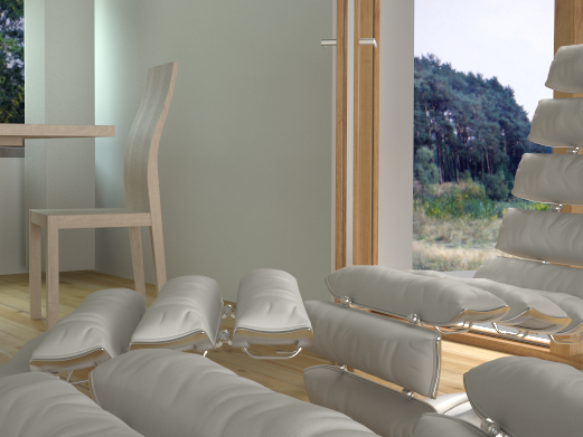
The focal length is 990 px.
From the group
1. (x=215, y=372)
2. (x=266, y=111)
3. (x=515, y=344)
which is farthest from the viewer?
(x=266, y=111)

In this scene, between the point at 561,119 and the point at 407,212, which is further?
the point at 407,212

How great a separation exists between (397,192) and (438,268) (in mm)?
14839

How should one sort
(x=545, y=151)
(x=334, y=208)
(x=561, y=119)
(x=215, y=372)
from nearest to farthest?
(x=215, y=372) → (x=561, y=119) → (x=334, y=208) → (x=545, y=151)

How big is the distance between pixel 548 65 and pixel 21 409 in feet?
63.6

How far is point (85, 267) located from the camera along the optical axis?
5163mm

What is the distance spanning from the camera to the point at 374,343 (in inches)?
83.6

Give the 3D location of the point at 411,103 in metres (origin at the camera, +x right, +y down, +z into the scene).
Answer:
(0.49, -0.47, 4.10)

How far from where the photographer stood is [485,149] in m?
18.9

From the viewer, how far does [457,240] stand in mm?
18820

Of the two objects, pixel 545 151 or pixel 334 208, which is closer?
pixel 334 208

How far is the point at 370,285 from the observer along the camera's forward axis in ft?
7.65

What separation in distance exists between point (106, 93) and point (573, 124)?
10.7 ft

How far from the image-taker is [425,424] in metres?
1.39

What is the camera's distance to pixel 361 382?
7.58 feet

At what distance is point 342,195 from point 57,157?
2.45 m

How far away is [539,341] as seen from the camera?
10.9ft

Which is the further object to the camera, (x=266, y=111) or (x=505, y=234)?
(x=266, y=111)

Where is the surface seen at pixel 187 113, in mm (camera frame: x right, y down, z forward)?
(-496, -501, 4689)

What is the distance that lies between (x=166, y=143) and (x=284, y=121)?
97 cm

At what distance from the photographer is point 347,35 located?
2.98 m

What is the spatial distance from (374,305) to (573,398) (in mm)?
1129

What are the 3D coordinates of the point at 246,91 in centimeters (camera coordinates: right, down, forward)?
(-20, -55, 429)
